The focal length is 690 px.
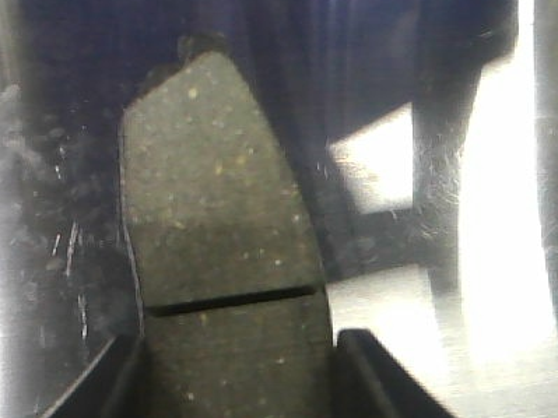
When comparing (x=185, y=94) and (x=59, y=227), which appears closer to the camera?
(x=185, y=94)

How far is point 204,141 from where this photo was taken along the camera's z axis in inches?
5.64

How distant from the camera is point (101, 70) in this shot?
0.329 meters

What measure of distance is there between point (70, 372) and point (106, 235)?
0.193 ft

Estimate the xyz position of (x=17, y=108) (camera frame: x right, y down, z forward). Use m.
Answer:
(-0.119, -0.046, 0.307)

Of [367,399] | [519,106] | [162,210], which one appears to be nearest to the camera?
[367,399]

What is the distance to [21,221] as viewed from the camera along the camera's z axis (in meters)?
0.283

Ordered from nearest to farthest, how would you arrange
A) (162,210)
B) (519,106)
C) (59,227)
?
(162,210) < (59,227) < (519,106)

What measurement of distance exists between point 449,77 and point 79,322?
22.6 centimetres

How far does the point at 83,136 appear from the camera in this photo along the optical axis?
308mm

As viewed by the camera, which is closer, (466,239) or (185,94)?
(185,94)

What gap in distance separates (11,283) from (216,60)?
6.51 inches

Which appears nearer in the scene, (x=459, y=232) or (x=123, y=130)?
(x=123, y=130)

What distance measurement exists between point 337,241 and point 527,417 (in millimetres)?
106

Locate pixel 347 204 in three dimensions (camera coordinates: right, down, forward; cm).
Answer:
(3.1, -0.2, 32.0)

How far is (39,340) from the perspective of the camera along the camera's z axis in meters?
0.262

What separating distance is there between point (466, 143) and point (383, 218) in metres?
0.065

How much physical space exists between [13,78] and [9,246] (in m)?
0.086

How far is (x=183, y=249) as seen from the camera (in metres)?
0.137

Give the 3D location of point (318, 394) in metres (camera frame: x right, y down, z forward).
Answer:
(0.005, 0.025, 0.093)

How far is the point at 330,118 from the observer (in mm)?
342

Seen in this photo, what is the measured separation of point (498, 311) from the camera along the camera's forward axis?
30.9cm

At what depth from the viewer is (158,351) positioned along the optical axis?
12.6cm
